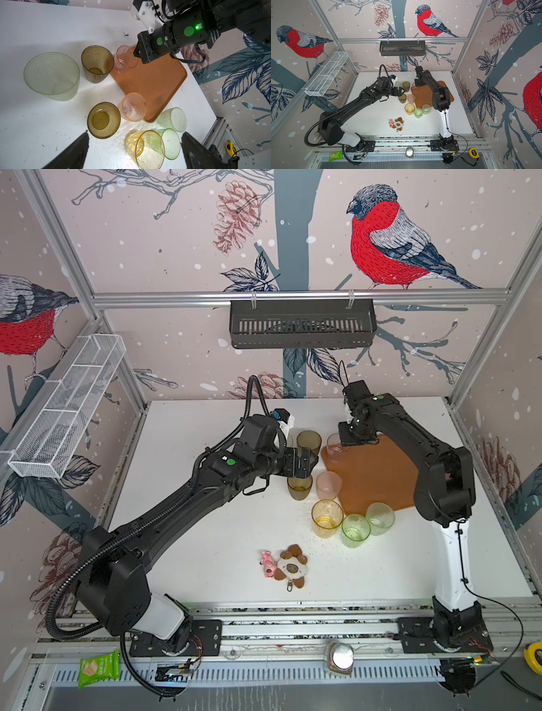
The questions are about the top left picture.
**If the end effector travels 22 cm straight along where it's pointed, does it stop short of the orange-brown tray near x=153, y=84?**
yes

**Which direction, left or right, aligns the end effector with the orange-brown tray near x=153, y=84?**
right

